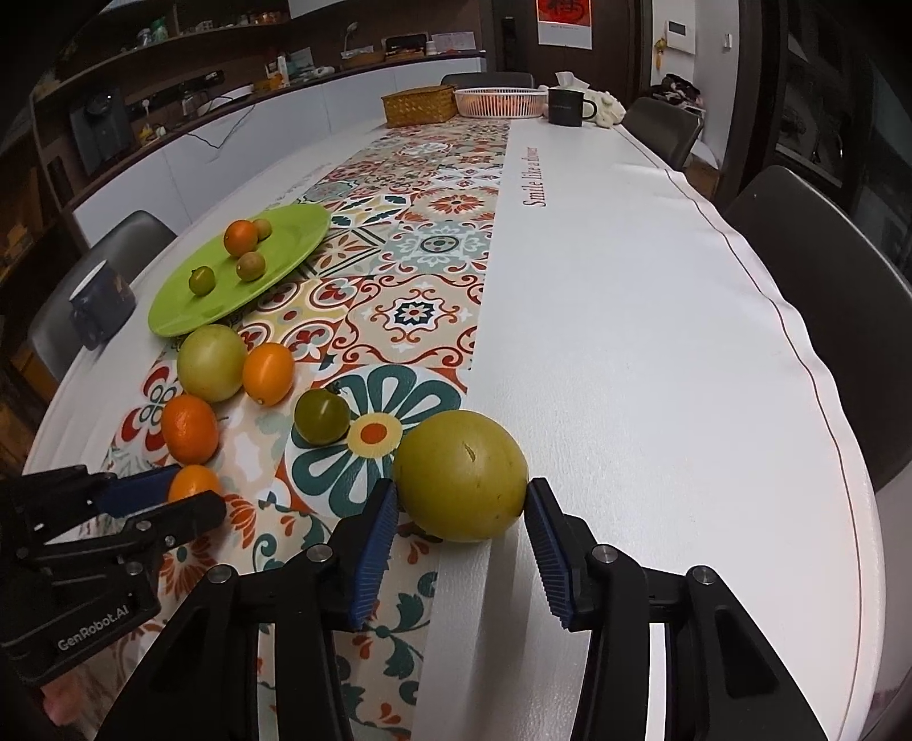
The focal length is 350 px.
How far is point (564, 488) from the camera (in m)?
0.15
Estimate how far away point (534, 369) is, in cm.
18.8
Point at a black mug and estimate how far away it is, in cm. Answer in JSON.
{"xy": [565, 104], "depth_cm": 57.5}
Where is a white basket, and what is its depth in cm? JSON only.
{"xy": [473, 101], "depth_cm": 66.4}
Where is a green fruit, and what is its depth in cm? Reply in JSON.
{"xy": [321, 412], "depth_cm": 15.5}
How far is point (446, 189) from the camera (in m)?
0.35
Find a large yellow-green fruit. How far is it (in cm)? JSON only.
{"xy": [460, 472], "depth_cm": 10.2}
